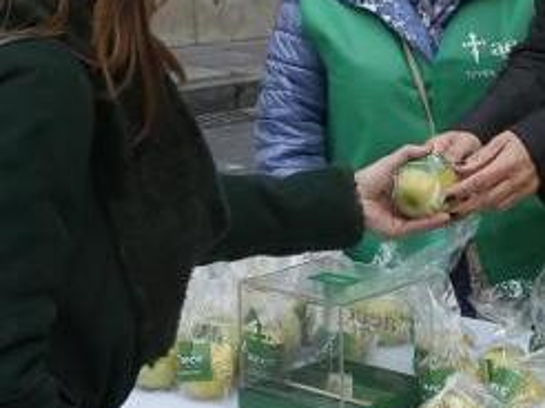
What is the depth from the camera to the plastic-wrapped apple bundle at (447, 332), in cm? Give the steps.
Edge pixels: (424, 281), (444, 384)
Actual size across the line of sight ~ 15.5 cm
Size in pixels = sqrt((444 - 424)**2 + (384 - 281)**2) = 105 px
Focal length ~ 1950 px
Depth = focal length * actual size / size in pixels = 1950 * 15.5 / 105 = 287.9 cm
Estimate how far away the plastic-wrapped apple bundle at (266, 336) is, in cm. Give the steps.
Edge pixels: (272, 294), (271, 377)
Actual size across the line of sight ~ 12.2 cm
Size in pixels = sqrt((272 - 271)**2 + (377 - 294)**2) = 83 px
Depth = focal length * actual size / size in pixels = 1950 * 12.2 / 83 = 286.6 cm
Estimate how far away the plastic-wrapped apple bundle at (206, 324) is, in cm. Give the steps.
Edge pixels: (208, 266), (204, 399)
Actual size across the line of sight ~ 20.2 cm
Size in pixels = sqrt((208 - 204)**2 + (399 - 266)**2) = 133 px
Depth = focal length * actual size / size in pixels = 1950 * 20.2 / 133 = 296.2 cm
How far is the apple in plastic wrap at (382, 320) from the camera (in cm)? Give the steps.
Edge pixels: (354, 318), (411, 318)
Actual size across the line of sight ~ 8.5 cm
Size in pixels = 411 - 354 = 57 px
Depth = focal length * actual size / size in pixels = 1950 * 8.5 / 57 = 290.8 cm
